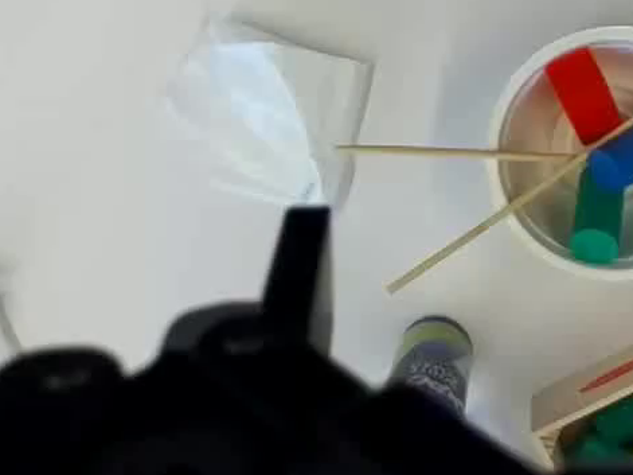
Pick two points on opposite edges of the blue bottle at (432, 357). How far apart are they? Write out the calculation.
Physical span ≈ 4.9 cm
Endpoints: (398, 347), (470, 369)
Span in pixels = sqrt((470 - 398)^2 + (369 - 347)^2) = 75 px
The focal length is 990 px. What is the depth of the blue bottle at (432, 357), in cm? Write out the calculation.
Depth = focal length * physical span / span in pixels = 990 * 4.9 / 75 = 64.7 cm
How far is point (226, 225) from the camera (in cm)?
68.2
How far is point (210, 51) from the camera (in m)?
0.643
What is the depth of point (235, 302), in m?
0.687
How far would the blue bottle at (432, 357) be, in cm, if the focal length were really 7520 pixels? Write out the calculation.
Depth = focal length * physical span / span in pixels = 7520 * 4.9 / 75 = 491.3 cm
